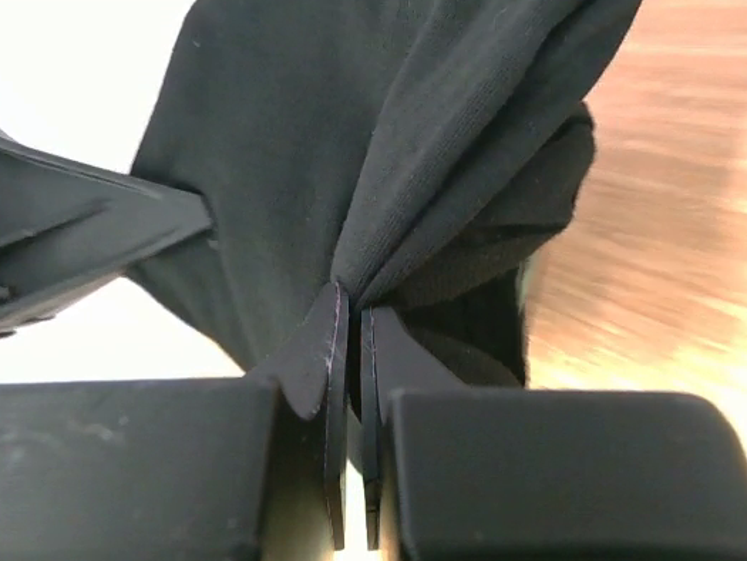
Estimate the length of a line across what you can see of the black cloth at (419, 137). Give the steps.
True size ≈ 14.6 cm
Opposite edges: (174, 50), (576, 194)
Apparent size = √((576 − 174)² + (194 − 50)²) = 427 px
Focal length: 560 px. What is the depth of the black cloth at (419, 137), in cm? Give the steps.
Depth = focal length × true size ÷ apparent size = 560 × 14.6 ÷ 427 = 19.1 cm
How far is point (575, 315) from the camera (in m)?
0.282
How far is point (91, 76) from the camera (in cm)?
53.9
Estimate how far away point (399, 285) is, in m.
0.127
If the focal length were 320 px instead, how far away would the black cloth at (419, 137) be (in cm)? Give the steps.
Depth = focal length × true size ÷ apparent size = 320 × 14.6 ÷ 427 = 10.9 cm
